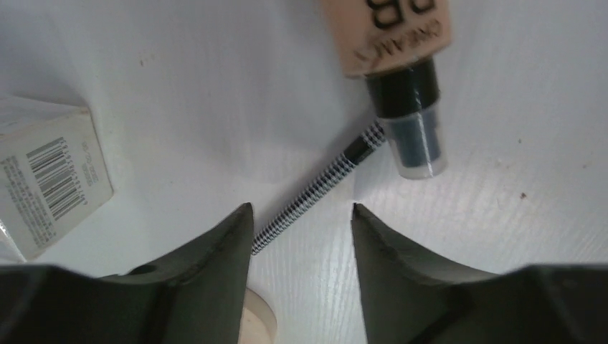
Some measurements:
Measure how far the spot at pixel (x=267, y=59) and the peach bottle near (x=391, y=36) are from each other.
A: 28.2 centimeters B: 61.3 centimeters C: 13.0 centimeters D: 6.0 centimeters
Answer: D
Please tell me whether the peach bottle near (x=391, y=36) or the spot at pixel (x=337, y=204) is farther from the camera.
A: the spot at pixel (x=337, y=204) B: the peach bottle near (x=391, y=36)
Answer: A
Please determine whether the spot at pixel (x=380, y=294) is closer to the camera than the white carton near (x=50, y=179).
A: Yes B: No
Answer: A
